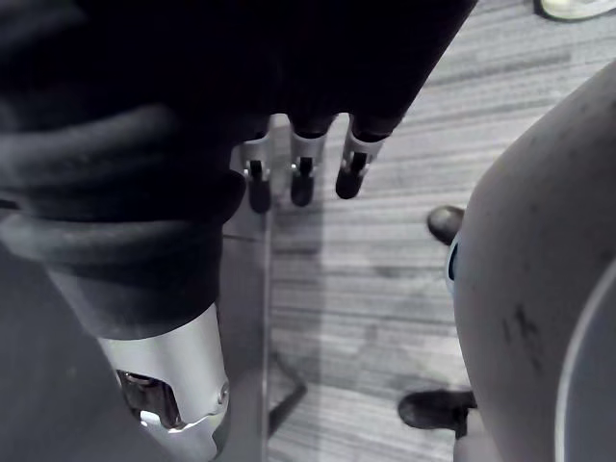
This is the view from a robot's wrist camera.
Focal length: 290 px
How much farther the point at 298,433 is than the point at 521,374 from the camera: 58.7 centimetres.
